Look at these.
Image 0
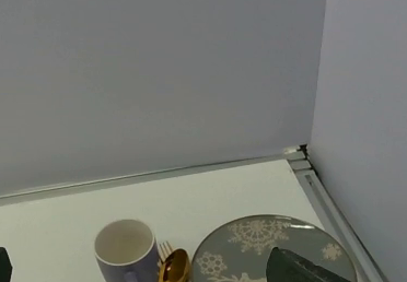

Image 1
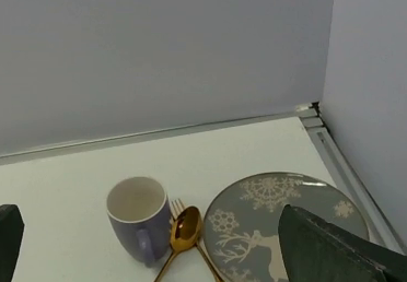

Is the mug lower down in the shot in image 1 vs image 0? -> No
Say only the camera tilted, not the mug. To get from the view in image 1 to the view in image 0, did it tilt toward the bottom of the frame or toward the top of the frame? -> Toward the top of the frame
